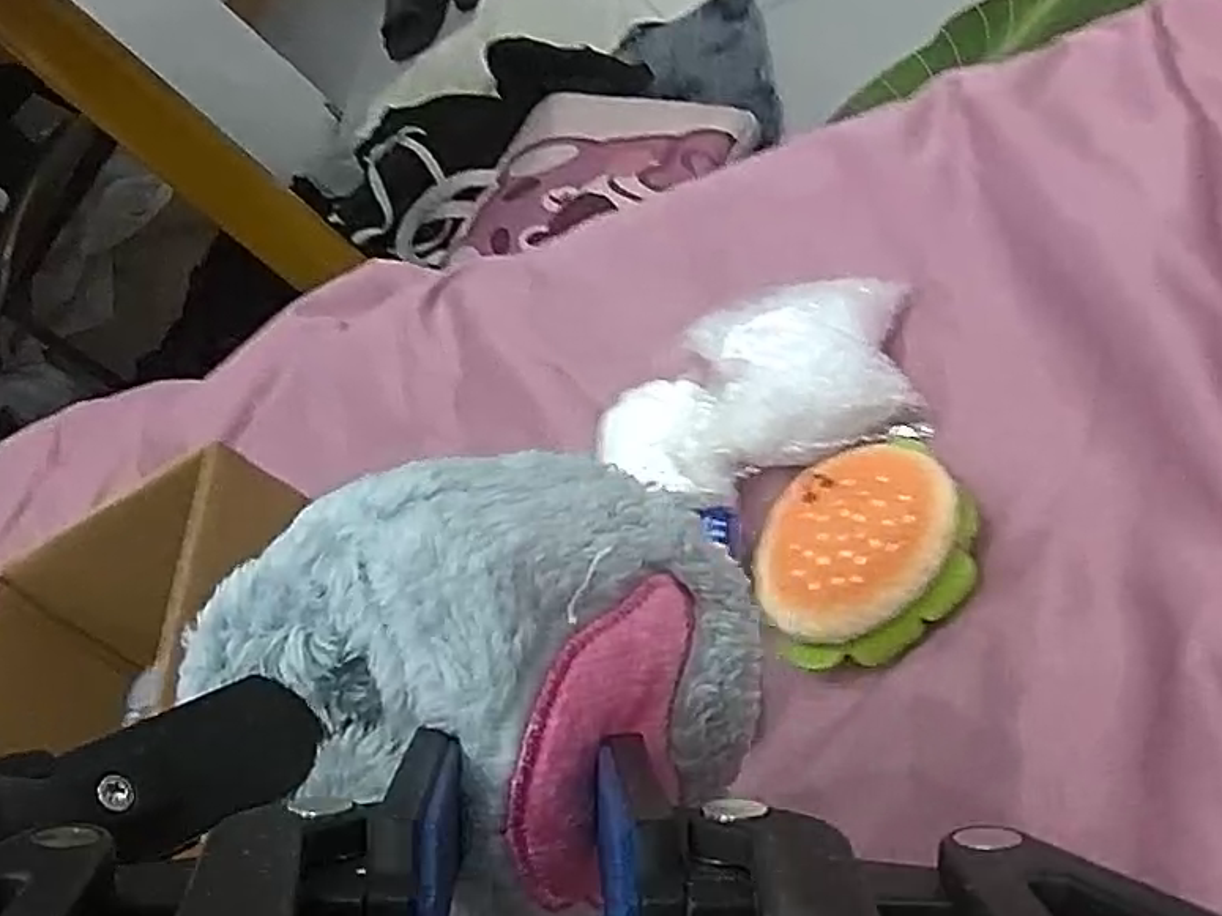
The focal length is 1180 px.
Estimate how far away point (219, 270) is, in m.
1.397
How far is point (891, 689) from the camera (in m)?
0.279
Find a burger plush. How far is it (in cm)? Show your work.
Location: (871, 560)
Edge pixels: (824, 459), (910, 651)
Size in the image = sqrt((910 - 824)^2 + (651 - 459)^2) = 210 px
Physical size: about 5.4 cm
Distance = focal length * physical size / size in the image = 1180 * 5.4 / 210 = 30.3 cm
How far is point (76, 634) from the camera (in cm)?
46.9
